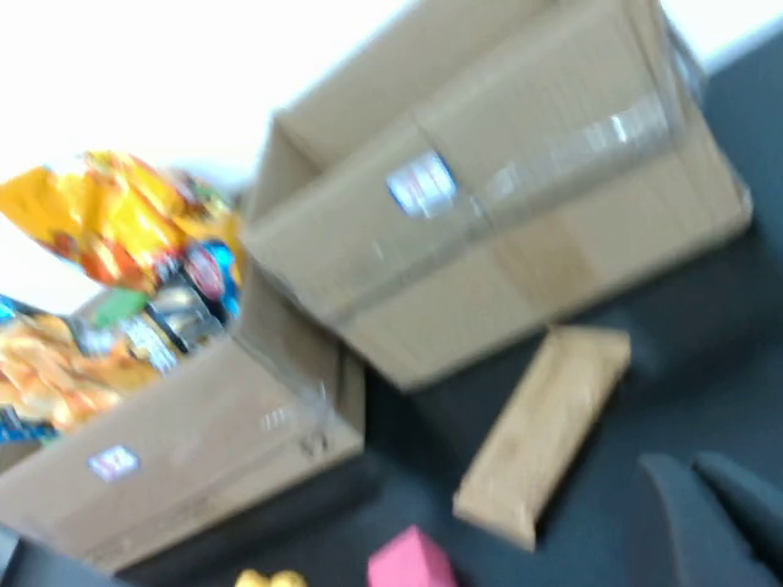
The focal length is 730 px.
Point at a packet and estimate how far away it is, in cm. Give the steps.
Position in the image: (541, 431)
Edge pixels: (489, 531), (595, 328)
Size in pixels = √((595 − 489)² + (531 − 328)²) = 229 px
True size ≈ 14.4 cm
Distance = focal length × true size ÷ size in pixels = 730 × 14.4 ÷ 229 = 45.9 cm
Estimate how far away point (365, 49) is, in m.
0.606
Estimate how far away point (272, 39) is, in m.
0.626
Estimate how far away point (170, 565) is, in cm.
56.4
